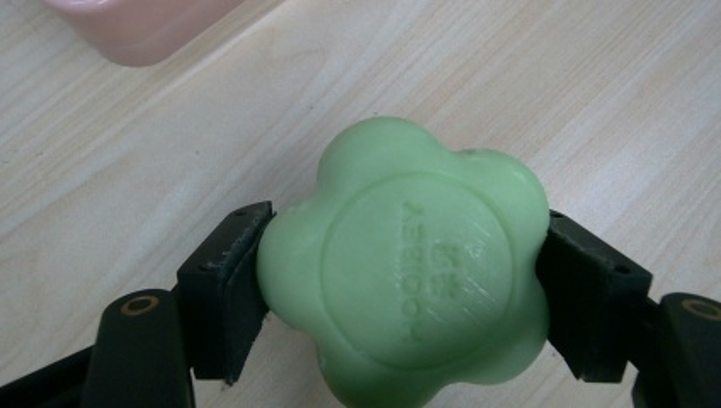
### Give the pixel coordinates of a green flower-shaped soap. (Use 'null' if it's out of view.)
(408, 262)

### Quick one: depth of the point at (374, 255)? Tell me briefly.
It's about 0.070 metres away.

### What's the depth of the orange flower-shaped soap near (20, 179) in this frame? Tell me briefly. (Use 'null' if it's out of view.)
null

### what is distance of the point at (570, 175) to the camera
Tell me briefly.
Close to 0.148 metres.

